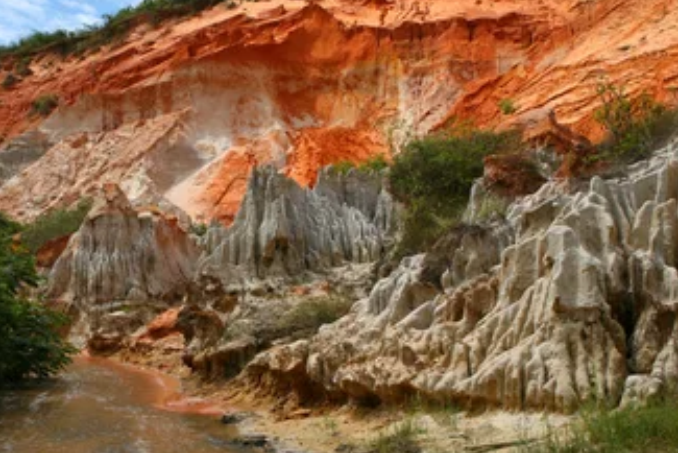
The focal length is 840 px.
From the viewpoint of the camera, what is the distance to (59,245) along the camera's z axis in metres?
42.4

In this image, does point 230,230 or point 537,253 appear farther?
point 230,230

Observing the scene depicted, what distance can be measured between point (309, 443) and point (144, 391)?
9.24 m

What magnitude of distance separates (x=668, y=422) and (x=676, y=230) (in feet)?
12.3

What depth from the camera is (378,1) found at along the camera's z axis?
5389cm

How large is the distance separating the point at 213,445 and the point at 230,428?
1.89 meters

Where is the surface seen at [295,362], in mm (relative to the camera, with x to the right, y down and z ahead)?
(-791, 2415, 14982)

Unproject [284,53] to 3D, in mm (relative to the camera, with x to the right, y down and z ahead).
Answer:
(-3442, -10788, 52802)

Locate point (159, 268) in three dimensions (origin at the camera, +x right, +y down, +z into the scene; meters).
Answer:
(-8.07, 1.88, 37.27)

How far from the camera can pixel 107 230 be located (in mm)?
36625

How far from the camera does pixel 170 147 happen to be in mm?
51633

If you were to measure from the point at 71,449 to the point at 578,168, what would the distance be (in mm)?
12523

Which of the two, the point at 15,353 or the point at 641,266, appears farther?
the point at 15,353

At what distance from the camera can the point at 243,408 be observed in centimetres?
1606

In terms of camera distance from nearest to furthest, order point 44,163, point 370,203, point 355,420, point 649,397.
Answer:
point 649,397, point 355,420, point 370,203, point 44,163

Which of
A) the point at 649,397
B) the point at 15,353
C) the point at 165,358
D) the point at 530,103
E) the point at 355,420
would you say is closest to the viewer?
the point at 649,397

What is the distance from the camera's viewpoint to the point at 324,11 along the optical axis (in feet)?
172

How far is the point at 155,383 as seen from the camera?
21.9m

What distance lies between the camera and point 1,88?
61.0 m

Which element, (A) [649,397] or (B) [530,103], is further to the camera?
(B) [530,103]

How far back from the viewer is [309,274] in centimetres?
2773

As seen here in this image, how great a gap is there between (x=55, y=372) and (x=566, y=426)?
17.4 meters

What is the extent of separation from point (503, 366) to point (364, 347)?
3734mm
